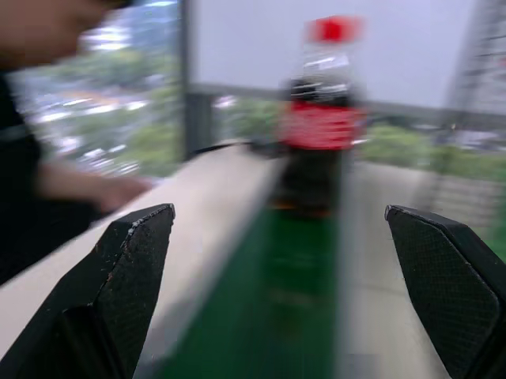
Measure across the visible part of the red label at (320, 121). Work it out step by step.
True span ≈ 3.3 cm
Endpoints: (317, 149), (323, 106)
Span in pixels = √((323 − 317)² + (149 − 106)²) = 43 px
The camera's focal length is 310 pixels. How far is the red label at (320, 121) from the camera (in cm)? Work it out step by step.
Distance from the camera = focal length × true span ÷ span in pixels = 310 × 3.3 ÷ 43 = 23.8 cm
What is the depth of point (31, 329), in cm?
5.2
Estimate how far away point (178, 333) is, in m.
0.15
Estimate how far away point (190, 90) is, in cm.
78.5
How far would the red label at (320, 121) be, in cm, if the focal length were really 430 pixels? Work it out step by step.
Distance from the camera = focal length × true span ÷ span in pixels = 430 × 3.3 ÷ 43 = 33.0 cm
